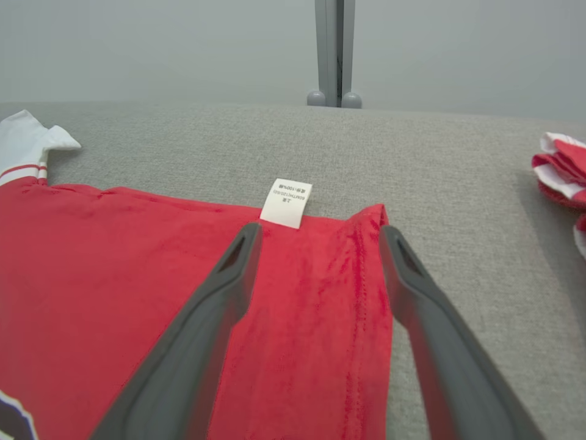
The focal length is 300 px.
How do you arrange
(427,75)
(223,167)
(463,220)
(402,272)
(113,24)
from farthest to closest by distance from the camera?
(113,24)
(427,75)
(223,167)
(463,220)
(402,272)

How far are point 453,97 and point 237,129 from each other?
17.74 inches

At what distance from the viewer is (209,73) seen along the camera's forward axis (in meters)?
0.630

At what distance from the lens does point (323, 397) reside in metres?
0.127

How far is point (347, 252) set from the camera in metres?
0.164

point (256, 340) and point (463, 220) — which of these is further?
point (463, 220)

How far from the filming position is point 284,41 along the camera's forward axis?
54.6 cm

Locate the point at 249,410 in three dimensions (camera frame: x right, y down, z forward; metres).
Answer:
(-0.018, 0.081, 0.128)

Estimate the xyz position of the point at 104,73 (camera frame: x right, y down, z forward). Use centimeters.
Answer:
(-41.8, -32.5, 69.1)

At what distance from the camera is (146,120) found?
1.075 ft

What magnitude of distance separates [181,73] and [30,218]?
52.9cm

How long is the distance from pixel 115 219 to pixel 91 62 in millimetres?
664

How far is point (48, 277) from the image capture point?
0.183 meters

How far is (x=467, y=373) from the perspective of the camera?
0.057 metres

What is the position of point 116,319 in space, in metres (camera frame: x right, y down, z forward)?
(-0.090, 0.051, 0.162)

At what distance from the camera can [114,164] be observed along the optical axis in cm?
26.6

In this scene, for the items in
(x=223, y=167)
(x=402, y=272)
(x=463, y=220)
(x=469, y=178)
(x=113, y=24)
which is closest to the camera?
(x=402, y=272)

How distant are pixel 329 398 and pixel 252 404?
3.3 centimetres

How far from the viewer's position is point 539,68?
0.453 metres

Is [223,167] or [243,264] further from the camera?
[223,167]

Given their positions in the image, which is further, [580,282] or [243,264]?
[580,282]

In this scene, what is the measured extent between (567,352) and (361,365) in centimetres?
10.1

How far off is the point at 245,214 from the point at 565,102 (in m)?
0.620
